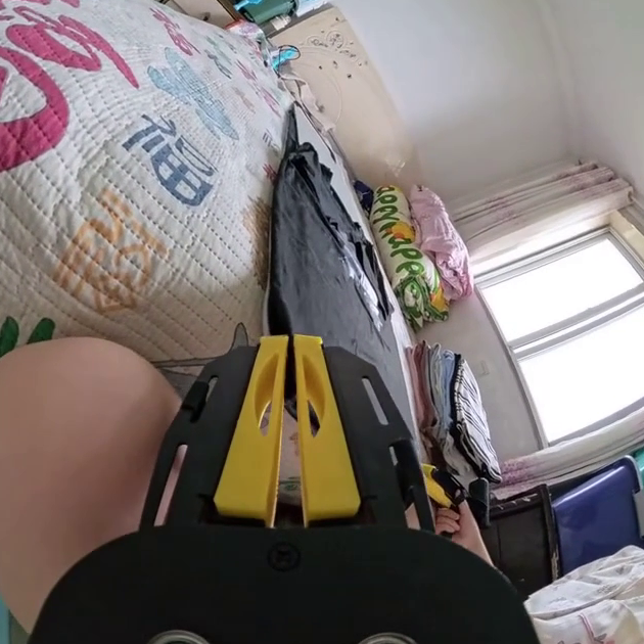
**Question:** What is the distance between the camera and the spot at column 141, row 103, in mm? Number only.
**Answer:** 161

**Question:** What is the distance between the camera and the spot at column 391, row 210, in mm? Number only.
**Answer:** 1992

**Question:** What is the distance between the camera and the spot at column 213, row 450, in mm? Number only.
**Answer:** 69

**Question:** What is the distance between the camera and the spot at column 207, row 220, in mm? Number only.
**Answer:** 194

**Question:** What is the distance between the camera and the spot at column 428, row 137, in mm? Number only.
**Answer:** 2172

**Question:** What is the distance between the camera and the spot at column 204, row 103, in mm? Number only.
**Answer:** 290

